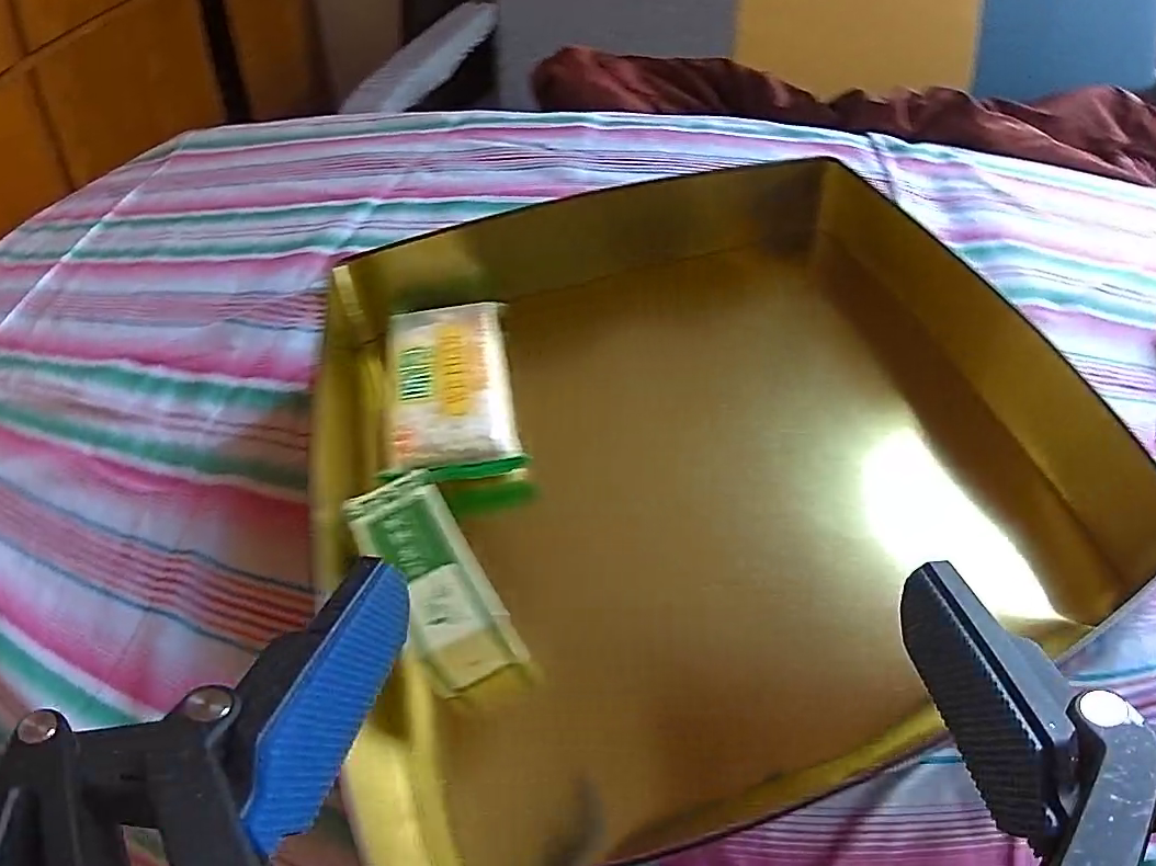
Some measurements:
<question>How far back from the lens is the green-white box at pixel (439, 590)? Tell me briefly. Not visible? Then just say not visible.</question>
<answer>19.3 cm from the camera.</answer>
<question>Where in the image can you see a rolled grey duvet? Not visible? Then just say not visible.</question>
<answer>not visible</answer>
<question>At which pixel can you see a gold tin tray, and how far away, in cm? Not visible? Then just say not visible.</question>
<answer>(1009, 376), 27.0 cm</answer>
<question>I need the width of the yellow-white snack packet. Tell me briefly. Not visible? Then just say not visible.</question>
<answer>roughly 5.5 cm</answer>
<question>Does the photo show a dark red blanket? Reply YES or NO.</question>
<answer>YES</answer>
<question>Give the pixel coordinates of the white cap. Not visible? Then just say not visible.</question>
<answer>not visible</answer>
